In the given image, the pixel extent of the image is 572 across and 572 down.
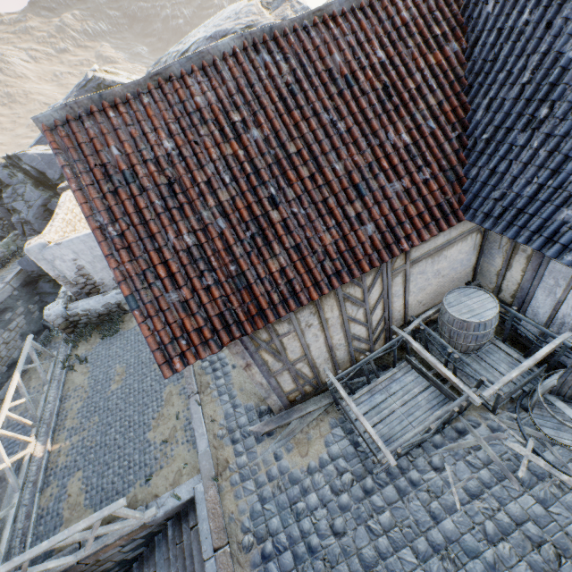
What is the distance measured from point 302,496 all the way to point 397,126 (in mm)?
6678

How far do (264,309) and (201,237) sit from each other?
1455 millimetres

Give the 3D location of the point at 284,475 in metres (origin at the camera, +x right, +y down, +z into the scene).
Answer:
(-0.03, 3.63, 5.49)

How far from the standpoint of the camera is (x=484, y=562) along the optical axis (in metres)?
4.06

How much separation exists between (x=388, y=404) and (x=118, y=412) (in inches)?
267

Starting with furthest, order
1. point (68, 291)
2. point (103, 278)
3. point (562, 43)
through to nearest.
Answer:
point (68, 291) → point (103, 278) → point (562, 43)

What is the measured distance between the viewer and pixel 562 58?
12.7 ft

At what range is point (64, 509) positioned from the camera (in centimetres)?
615

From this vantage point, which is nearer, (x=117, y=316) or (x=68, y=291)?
(x=117, y=316)

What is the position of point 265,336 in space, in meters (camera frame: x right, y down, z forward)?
(-0.33, 0.83, 4.71)

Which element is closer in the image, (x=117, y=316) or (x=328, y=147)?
(x=328, y=147)

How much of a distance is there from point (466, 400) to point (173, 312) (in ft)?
16.5

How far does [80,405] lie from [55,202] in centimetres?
1281

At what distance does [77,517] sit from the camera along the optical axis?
19.6ft

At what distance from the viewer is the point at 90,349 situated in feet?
31.4

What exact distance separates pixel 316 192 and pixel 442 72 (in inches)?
125

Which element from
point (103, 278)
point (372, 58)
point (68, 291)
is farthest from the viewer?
point (68, 291)

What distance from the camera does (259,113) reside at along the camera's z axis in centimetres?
461

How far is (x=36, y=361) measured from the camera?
344 inches

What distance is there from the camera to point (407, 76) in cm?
496

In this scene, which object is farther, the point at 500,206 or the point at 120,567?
the point at 120,567

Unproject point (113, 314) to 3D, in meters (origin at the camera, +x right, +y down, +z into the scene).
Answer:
(-6.22, 1.01, 10.28)

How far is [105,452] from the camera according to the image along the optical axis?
6824mm
